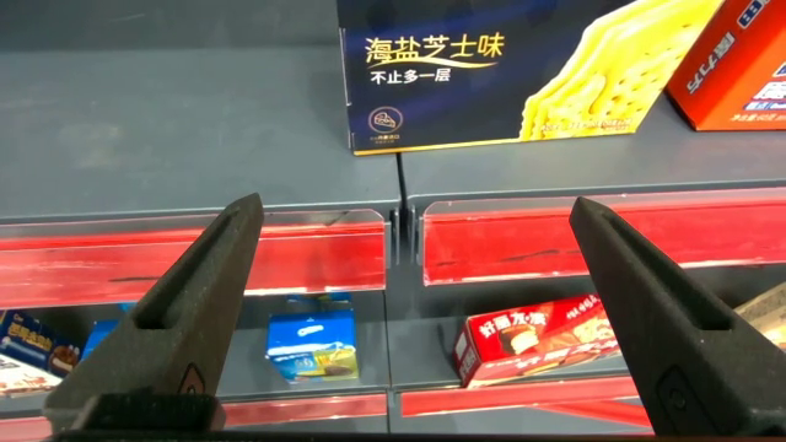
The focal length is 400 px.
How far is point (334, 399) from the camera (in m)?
0.509
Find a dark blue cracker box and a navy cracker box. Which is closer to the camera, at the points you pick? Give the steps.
Dark blue cracker box: pixel (312, 354), depth ≈ 44.0 cm
Navy cracker box: pixel (473, 71), depth ≈ 17.8 cm
Compare the depths: 17.8 < 44.0
Answer: navy cracker box
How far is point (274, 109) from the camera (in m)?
0.236
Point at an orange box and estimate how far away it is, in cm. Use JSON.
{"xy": [727, 85], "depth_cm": 19.7}
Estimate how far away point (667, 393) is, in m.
0.080
